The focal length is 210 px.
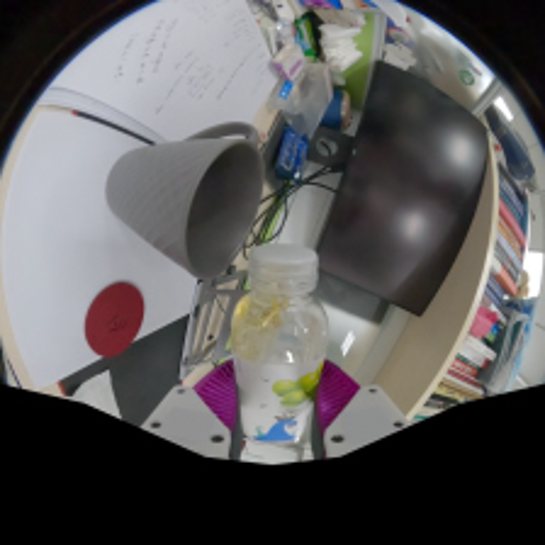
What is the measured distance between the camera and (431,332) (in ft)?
1.196

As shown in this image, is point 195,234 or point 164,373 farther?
point 164,373

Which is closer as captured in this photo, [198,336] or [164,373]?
[164,373]

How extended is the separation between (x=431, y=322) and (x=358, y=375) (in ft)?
0.908

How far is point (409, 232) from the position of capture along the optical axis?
37.8 centimetres

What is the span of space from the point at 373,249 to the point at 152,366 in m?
0.471

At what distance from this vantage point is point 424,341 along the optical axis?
1.242 ft

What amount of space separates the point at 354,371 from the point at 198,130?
653 mm

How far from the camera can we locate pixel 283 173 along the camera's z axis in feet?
1.278

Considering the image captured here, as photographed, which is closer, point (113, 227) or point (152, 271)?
point (113, 227)

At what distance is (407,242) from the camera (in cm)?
38.7

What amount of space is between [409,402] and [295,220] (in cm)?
52.3

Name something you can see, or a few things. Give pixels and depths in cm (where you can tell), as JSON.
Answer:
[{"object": "clear bottle", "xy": [288, 341]}, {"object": "grey cup", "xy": [186, 190], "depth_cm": 7.5}]

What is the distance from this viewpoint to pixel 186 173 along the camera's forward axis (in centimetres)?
7.7

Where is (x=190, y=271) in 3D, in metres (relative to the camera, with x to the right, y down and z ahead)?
(-0.041, 0.000, 0.100)

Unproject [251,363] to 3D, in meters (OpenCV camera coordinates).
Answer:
(-0.010, 0.044, 0.093)

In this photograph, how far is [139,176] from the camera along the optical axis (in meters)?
0.089

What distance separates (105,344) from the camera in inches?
5.96
